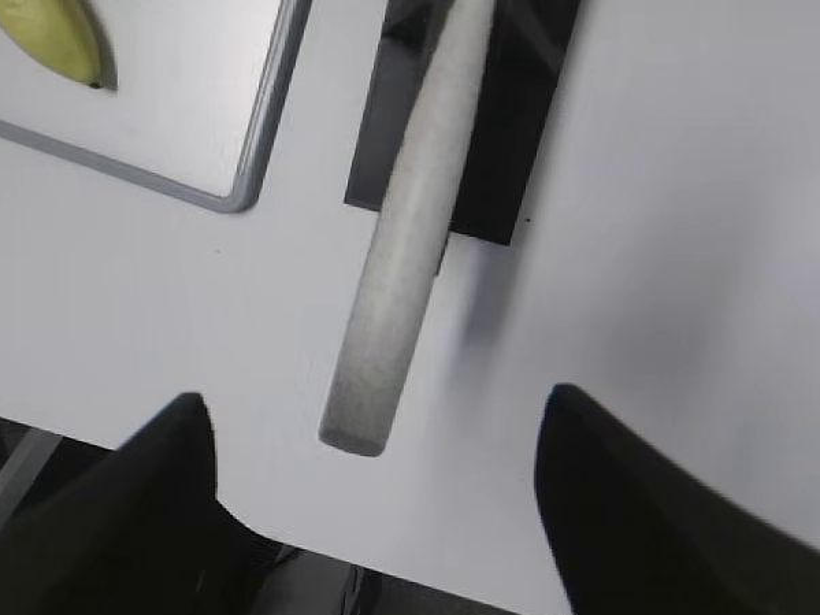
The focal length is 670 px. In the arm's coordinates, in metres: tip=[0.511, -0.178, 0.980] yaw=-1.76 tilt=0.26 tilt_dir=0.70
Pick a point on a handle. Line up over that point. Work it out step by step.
Handle: pixel (411, 236)
Where the gripper would land: (415, 352)
Offset right in the image: about -0.002 m
Offset up in the image: about 0.029 m
Image right, in the arm's axes = (cos(yaw), sin(yaw)) = (cos(-1.76), sin(-1.76)) = (-0.188, -0.982)
Image up, in the arm's axes = (-sin(yaw), cos(yaw)) = (0.982, -0.188)
Move = offset right * image right + offset up * image up = -0.002 * (-0.188, -0.982) + 0.029 * (0.982, -0.188) = (0.029, -0.003) m
Target = tip + move = (0.511, -0.178) + (0.029, -0.003) = (0.540, -0.181) m
Length of the move = sqrt(0.029^2 + (-0.003)^2) = 0.029 m
Lined up to begin with (within 0.02 m)? 0.029 >= 0.02, so no
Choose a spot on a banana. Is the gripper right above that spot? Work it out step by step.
Banana: pixel (51, 28)
Where the gripper would land: (415, 352)
Offset right in the image: about -0.164 m
Offset up in the image: about 0.092 m
Image right, in the arm's axes = (cos(yaw), sin(yaw)) = (cos(-1.76), sin(-1.76)) = (-0.188, -0.982)
Image up, in the arm's axes = (-sin(yaw), cos(yaw)) = (0.982, -0.188)
Move = offset right * image right + offset up * image up = -0.164 * (-0.188, -0.982) + 0.092 * (0.982, -0.188) = (0.121, 0.144) m
Target = tip + move = (0.511, -0.178) + (0.121, 0.144) = (0.632, -0.034) m
Length of the move = sqrt(0.121^2 + 0.144^2) = 0.188 m
Lined up (within 0.02 m)? 0.188 >= 0.02, so no
